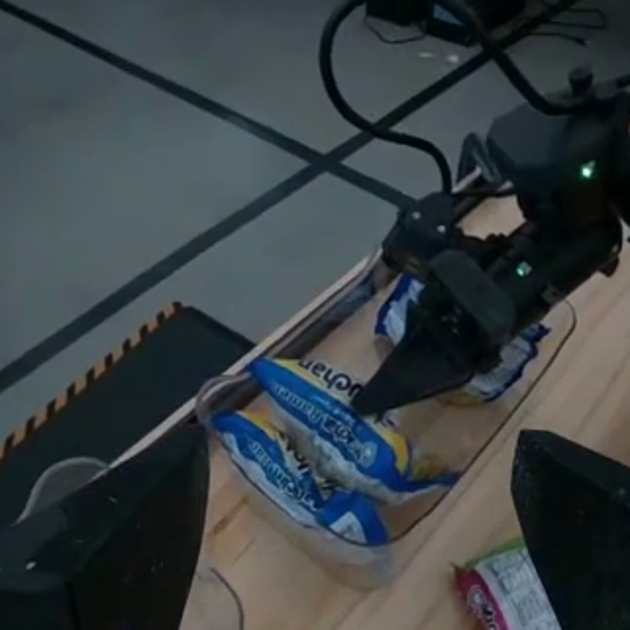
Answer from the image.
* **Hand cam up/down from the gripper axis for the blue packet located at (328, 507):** Down
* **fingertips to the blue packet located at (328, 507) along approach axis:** 23.8 cm
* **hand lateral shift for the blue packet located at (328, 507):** Left by 0.1 cm
